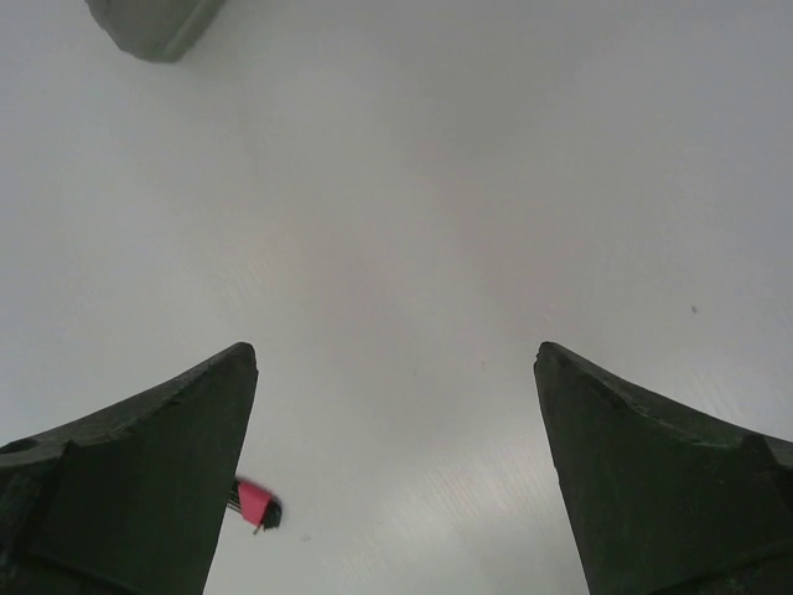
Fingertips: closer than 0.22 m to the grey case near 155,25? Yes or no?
No.

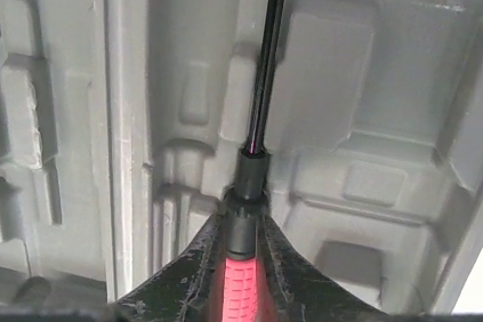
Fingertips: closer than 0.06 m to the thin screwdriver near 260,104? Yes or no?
Yes.

